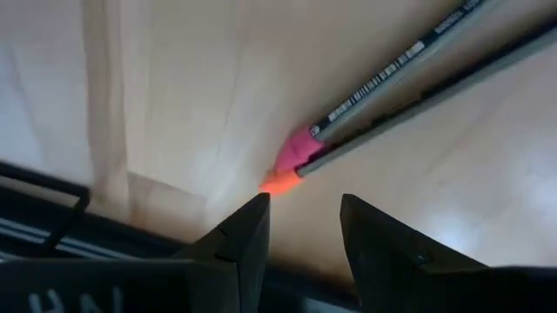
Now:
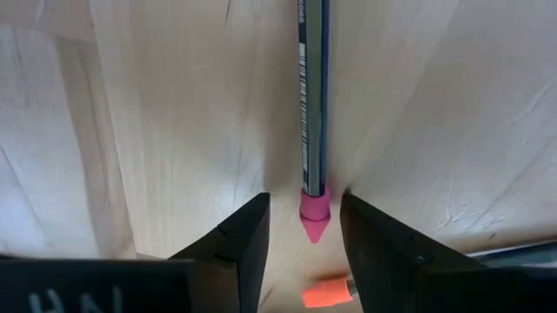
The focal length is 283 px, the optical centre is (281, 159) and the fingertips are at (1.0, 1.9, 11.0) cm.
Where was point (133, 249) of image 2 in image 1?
[125, 168]
